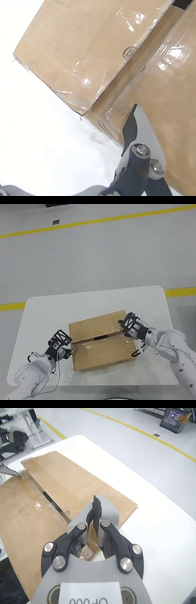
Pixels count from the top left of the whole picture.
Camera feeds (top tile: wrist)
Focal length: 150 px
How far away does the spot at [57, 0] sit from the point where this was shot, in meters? 0.153 m
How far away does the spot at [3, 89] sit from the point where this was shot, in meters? 0.342 m
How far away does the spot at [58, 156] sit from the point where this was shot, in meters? 0.311 m
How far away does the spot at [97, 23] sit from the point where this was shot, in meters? 0.145 m
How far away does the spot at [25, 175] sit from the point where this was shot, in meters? 0.317 m
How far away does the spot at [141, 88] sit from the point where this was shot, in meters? 0.134 m
